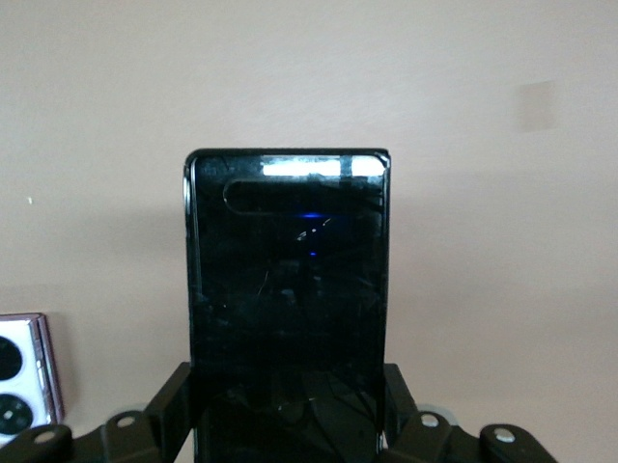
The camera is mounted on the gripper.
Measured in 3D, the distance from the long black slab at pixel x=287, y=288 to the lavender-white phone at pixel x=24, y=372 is 8.6 inches.
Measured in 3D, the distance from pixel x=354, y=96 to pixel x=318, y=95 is 0.9 inches.
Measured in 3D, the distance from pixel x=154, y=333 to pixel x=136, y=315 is 0.7 inches.
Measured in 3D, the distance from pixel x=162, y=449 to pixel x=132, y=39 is 8.7 inches.
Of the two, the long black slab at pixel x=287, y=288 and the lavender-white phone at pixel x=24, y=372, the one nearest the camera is the long black slab.
